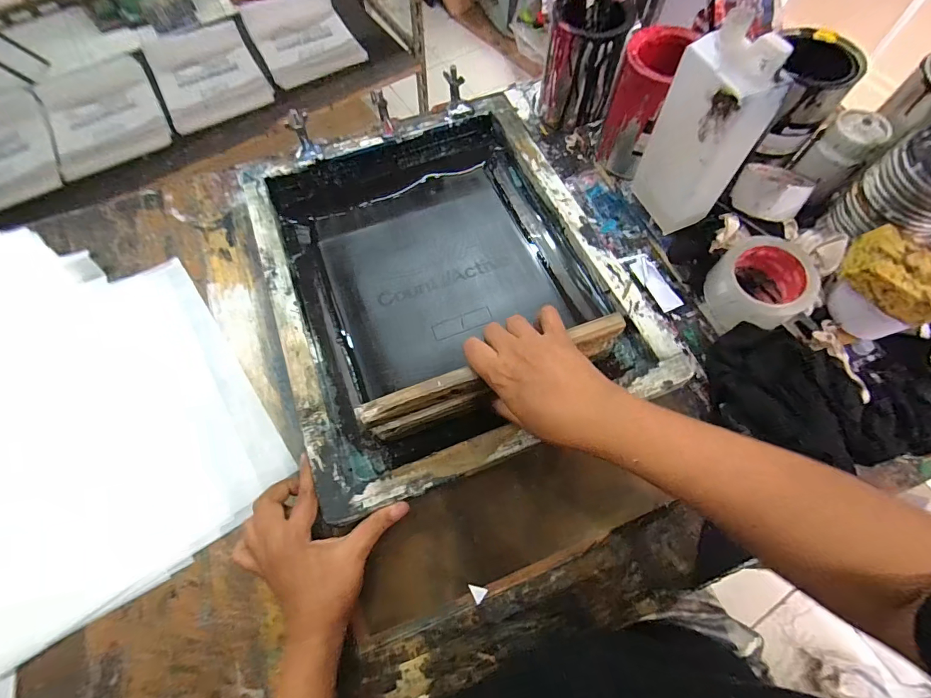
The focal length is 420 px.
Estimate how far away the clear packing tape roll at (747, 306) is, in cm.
49.6
